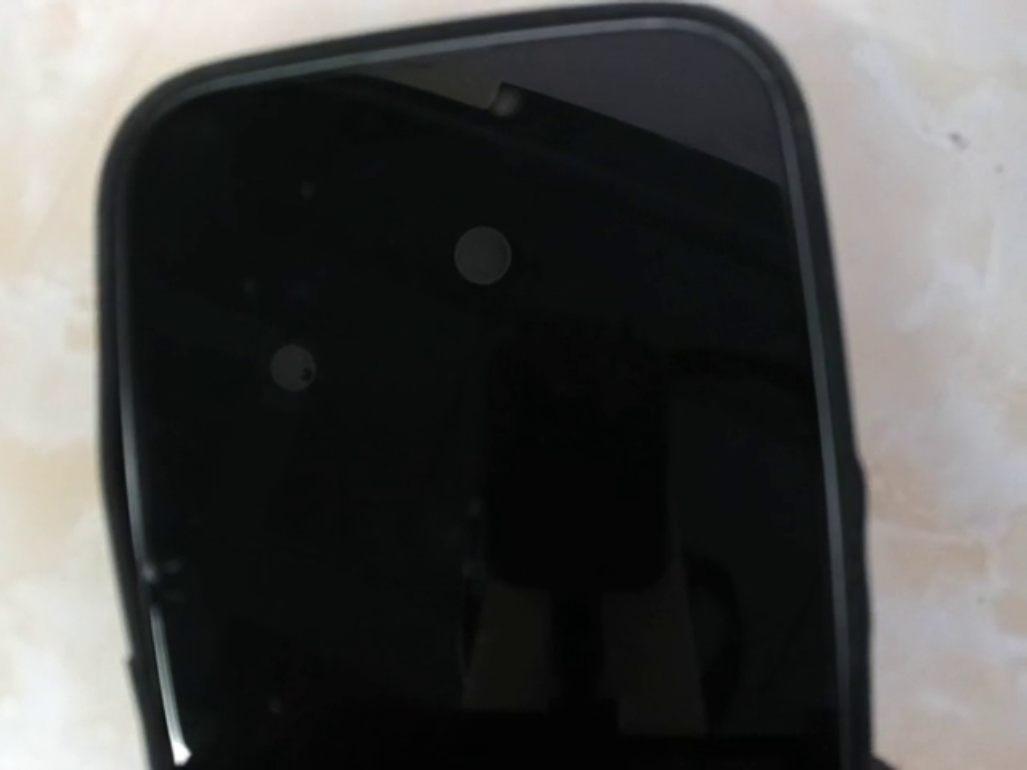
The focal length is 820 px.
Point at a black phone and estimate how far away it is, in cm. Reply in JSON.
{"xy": [483, 477], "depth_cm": 9.8}
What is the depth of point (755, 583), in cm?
10.0
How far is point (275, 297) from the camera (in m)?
0.103
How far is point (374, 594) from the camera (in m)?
0.098
